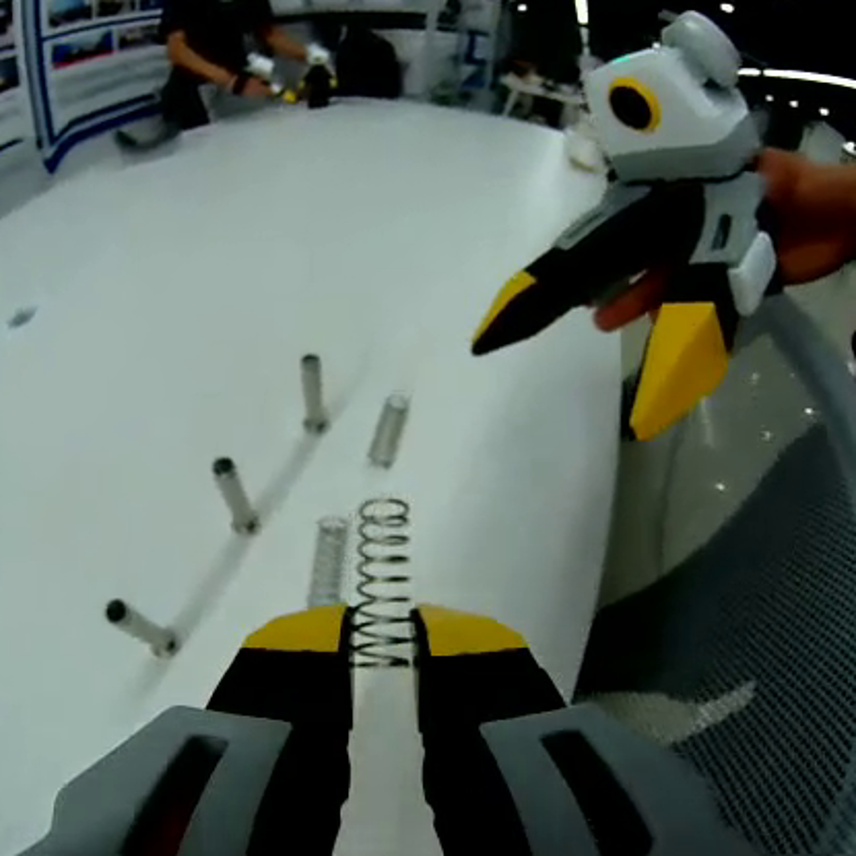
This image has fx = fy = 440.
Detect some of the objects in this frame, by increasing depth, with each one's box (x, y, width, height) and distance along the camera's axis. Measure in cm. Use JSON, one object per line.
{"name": "metal peg", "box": [105, 600, 74, 58], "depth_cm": 17.2}
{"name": "metal peg", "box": [307, 516, 42, 92], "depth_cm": 22.3}
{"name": "metal peg", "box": [212, 458, 48, 76], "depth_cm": 22.6}
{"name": "metal peg", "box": [369, 394, 39, 74], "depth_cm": 27.6}
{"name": "metal peg", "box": [301, 355, 29, 80], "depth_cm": 28.2}

